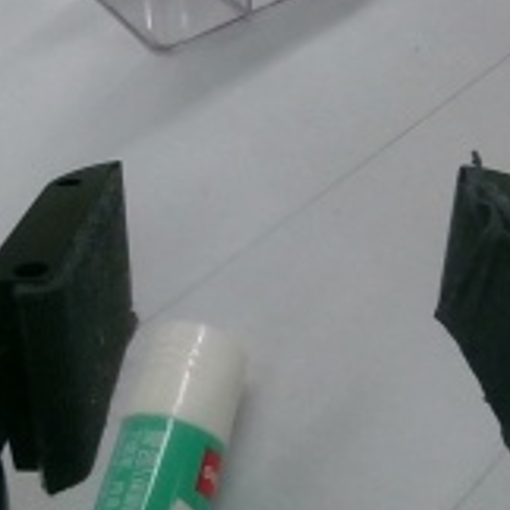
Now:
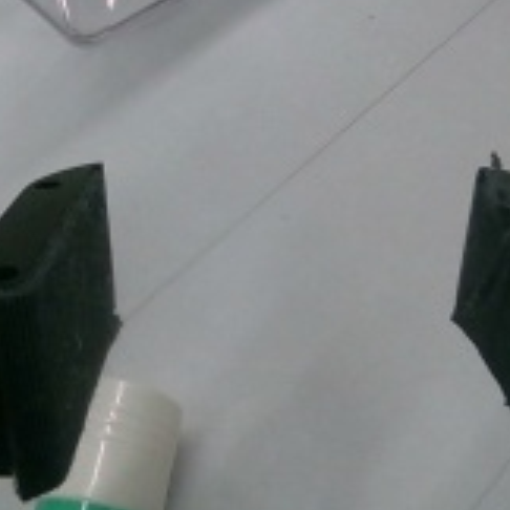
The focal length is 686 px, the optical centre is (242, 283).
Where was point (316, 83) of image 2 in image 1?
[367, 101]
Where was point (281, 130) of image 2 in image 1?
[335, 138]
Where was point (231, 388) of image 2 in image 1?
[286, 350]
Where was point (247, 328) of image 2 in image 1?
[301, 301]
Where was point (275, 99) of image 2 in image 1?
[330, 111]
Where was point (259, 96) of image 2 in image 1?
[316, 108]
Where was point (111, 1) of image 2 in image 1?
[185, 19]
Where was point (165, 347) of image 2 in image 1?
[228, 312]
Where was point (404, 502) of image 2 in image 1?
[435, 454]
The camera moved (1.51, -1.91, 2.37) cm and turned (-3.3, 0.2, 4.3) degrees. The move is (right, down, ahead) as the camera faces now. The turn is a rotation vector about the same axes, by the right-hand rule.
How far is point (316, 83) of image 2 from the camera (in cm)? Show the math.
Match in image 1: (367, 101)
Lens distortion: small
With the camera's turn undone = (367, 101) rotated by (3.3, -0.2, -4.3) degrees = (351, 49)
Disparity in x = 351 - 316 = 35 px
Pixels from centre = 351 - 242 = 109 px
Depth = (focal length × move right - pixels from centre × move ahead) / disparity = (686 × 1.51 - 109 × 2.37) / 35 = (1035.86 - 258.33) / 35 = 777.53 / 35 = 22.2 cm
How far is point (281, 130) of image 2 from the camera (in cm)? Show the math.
Match in image 1: (335, 138)
Lens distortion: small
With the camera's turn undone = (335, 138) rotated by (3.3, -0.2, -4.3) degrees = (321, 90)
Disparity in x = 321 - 281 = 40 px
Pixels from centre = 321 - 242 = 79 px
Depth = (focal length × move right - pixels from centre × move ahead) / disparity = (686 × 1.51 - 79 × 2.37) / 40 = (1035.86 - 187.23) / 40 = 848.63 / 40 = 21.2 cm
